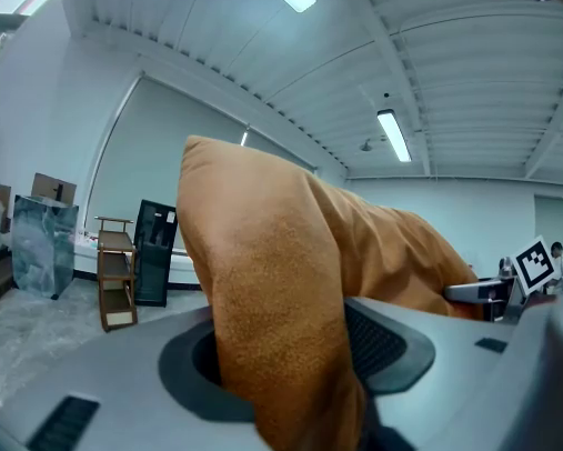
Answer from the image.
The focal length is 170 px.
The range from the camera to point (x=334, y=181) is 3786 mm.
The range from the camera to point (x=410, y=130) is 1853 mm.
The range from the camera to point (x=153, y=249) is 1425 mm.
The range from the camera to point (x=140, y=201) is 1763 mm.
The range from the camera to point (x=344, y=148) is 3030 mm.
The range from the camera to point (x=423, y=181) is 2665 mm.
